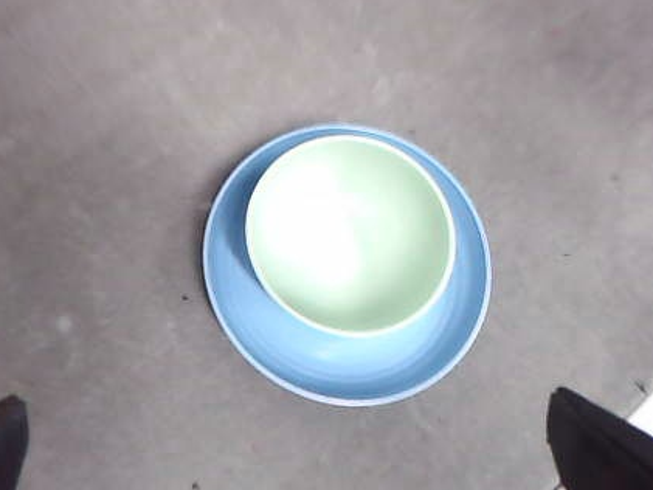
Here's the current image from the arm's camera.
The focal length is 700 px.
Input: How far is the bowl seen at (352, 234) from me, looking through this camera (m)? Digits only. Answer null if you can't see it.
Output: 0.503
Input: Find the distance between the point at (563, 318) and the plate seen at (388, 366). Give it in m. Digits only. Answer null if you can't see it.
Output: 0.141
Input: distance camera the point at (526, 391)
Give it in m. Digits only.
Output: 0.501
